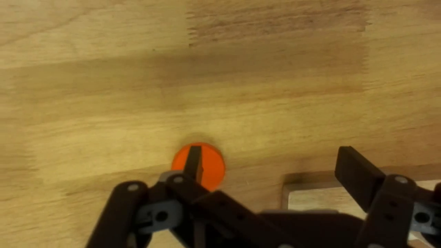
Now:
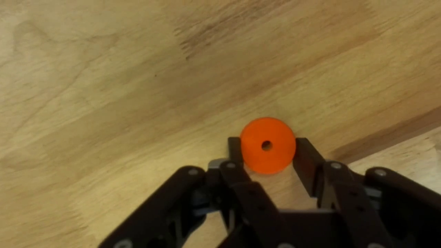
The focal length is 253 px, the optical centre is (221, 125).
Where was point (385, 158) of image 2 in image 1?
[323, 196]
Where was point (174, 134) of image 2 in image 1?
[152, 112]
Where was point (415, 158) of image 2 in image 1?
[346, 202]
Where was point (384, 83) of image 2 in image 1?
[349, 132]
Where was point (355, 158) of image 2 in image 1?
[300, 187]
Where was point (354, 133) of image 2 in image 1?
[308, 165]
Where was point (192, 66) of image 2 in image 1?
[192, 55]
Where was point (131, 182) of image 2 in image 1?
[95, 142]
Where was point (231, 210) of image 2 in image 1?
on the gripper
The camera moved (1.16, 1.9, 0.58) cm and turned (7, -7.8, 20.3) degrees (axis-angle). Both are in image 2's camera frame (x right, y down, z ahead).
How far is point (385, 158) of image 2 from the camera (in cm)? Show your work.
Same point in image 1: (323, 196)
Lens distortion: small
With the camera's turn undone = (323, 196) rotated by (-7, 7.8, -20.3) degrees = (396, 185)
Disparity in y = 185 − 158 = 27 px
Pixels from centre = 185 − 125 = 60 px
Depth = (focal length × move down − pixels from centre × move ahead) ÷ disparity = (253 × 1.9 − 60 × 0.58) ÷ 27 = (480.7 − 34.8) ÷ 27 = 445.9 ÷ 27 = 16.5 cm
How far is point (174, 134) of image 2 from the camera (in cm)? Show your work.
Same point in image 1: (152, 112)
Lens distortion: small
With the camera's turn undone = (152, 112) rotated by (-7, 7.8, -20.3) degrees = (192, 161)
Disparity in y = 161 − 134 = 27 px
Pixels from centre = 161 − 125 = 36 px
Depth = (focal length × move down − pixels from centre × move ahead) ÷ disparity = (253 × 1.9 − 36 × 0.58) ÷ 27 = (480.7 − 20.88) ÷ 27 = 459.82 ÷ 27 = 17.0 cm
